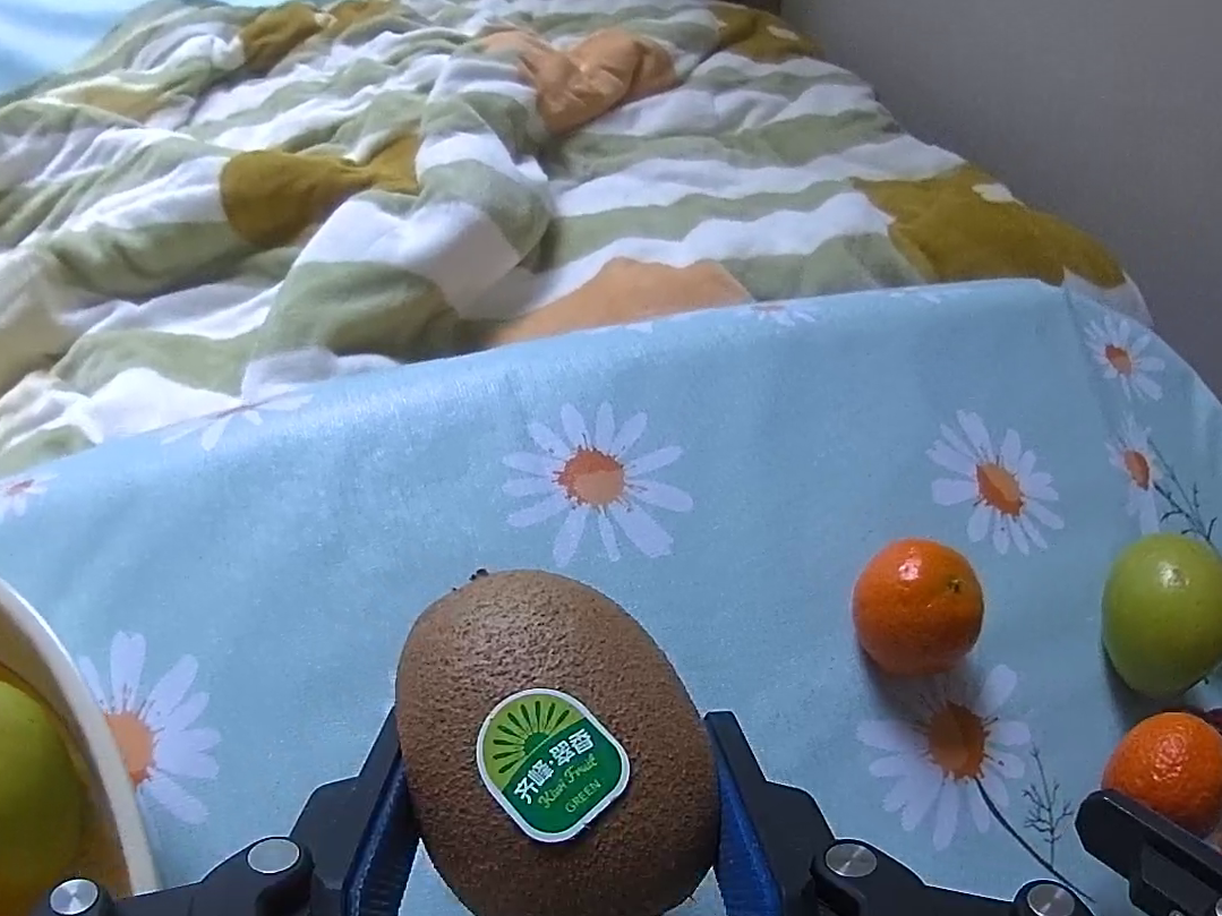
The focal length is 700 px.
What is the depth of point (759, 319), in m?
0.239
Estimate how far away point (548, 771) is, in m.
0.091
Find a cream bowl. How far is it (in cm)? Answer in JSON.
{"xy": [102, 748], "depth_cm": 11.8}
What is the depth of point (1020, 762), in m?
0.167
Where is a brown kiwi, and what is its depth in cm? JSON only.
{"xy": [558, 750], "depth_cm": 9.2}
